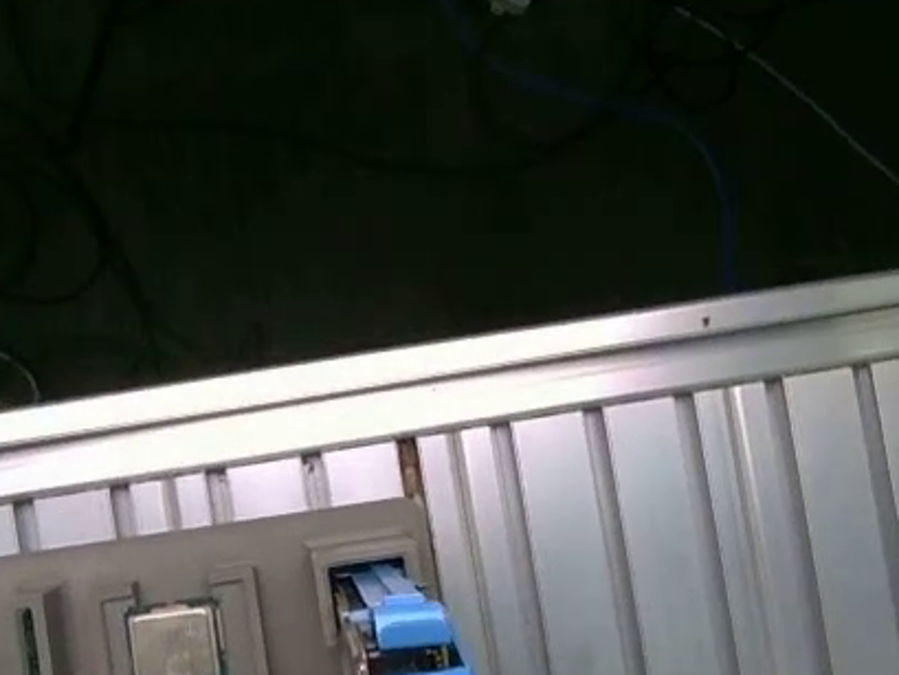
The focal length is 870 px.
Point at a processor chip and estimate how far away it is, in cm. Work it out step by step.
Pixel: (176, 651)
Edges: (132, 655), (220, 644)
Span in the image = sqrt((220 - 132)^2 + (655 - 644)^2) = 89 px
Physical span: about 3.4 cm
Depth = focal length * physical span / span in the image = 870 * 3.4 / 89 = 33.2 cm
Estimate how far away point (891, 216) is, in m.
1.248
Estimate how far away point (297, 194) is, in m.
1.194
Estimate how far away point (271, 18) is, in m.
1.194
